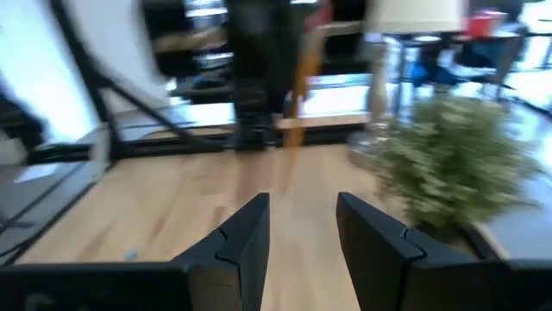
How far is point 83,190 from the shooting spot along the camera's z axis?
62.7cm

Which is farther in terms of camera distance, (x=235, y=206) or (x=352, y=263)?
(x=235, y=206)

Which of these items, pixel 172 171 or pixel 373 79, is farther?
pixel 172 171

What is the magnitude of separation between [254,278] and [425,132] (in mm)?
314

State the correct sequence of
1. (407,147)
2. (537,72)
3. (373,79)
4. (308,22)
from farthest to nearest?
(537,72) > (373,79) > (407,147) > (308,22)

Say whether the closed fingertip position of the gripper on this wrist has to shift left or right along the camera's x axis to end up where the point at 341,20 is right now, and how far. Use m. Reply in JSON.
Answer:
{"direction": "right", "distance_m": 0.044}

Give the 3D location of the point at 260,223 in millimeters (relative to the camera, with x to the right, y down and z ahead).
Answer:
(-6, 19, 78)

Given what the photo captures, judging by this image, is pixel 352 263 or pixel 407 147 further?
pixel 407 147

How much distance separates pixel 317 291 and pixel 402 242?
0.340 m

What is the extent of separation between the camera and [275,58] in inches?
9.33

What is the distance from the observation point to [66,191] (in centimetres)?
62.7

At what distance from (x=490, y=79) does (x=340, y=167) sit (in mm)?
2549

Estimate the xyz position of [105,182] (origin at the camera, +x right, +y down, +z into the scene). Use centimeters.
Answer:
(-40.8, 6.4, 64.6)

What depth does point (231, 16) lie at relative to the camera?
0.218 metres

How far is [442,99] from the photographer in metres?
0.342

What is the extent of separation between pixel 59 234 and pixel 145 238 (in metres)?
0.173

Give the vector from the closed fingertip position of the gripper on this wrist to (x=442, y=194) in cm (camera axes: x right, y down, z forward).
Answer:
(17.0, 2.6, 20.0)

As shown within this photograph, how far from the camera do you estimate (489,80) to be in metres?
2.424

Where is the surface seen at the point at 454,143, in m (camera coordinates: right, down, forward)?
(0.197, -0.013, 0.314)

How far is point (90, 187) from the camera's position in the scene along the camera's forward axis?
2.080 ft

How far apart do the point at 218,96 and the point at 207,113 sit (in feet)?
0.264

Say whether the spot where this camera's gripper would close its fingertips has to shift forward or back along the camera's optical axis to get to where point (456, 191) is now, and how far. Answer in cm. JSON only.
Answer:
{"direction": "forward", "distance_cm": 19.4}

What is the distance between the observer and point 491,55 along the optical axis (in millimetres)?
2287

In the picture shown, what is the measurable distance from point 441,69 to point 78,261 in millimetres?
3050

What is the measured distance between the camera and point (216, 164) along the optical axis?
67.3 cm

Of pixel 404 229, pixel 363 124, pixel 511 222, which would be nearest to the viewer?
pixel 404 229

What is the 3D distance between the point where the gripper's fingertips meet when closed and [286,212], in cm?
40.7
